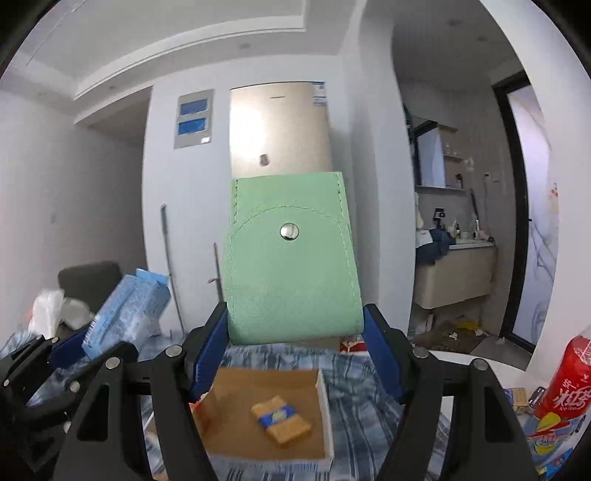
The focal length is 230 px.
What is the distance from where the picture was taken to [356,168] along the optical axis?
150.9 cm

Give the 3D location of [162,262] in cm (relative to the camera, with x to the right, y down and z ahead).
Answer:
(-107.2, 12.6, 162.3)

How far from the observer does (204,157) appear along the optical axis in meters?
1.536

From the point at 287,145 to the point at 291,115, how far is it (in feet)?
0.559

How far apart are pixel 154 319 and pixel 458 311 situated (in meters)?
2.365

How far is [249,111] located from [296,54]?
1.067m

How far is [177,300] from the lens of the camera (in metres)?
1.665

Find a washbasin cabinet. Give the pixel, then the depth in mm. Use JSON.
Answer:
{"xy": [454, 274], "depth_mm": 1213}

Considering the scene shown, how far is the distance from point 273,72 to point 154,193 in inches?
54.87

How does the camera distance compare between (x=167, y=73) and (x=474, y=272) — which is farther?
(x=167, y=73)

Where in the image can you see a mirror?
[432, 155]

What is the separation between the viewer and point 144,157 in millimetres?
1509

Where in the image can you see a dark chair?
[91,280]

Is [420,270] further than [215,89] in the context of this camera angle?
No

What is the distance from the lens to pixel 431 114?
1493 millimetres

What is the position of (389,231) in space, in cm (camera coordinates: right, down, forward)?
(53.6, -9.0, 120.3)

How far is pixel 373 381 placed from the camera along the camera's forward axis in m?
0.303

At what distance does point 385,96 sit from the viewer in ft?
3.587

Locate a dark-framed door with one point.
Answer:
[520, 207]

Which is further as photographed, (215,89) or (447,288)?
(215,89)

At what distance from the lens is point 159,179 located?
1543 mm
